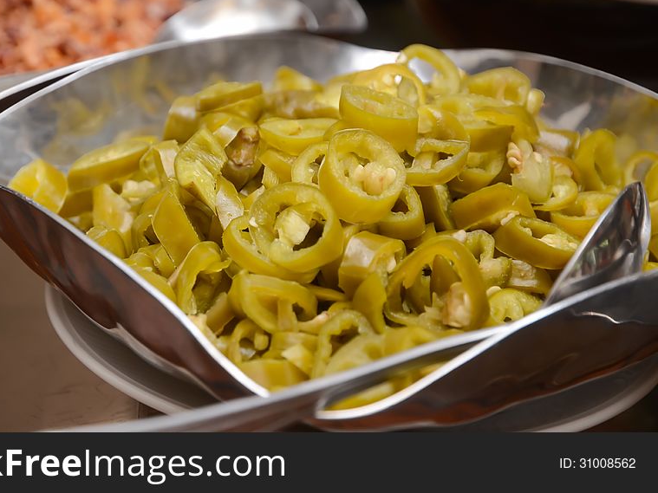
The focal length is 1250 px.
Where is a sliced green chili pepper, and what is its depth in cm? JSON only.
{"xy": [460, 292], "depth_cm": 30.2}
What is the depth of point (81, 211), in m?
0.372
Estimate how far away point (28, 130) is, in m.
0.383
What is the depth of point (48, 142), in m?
0.390
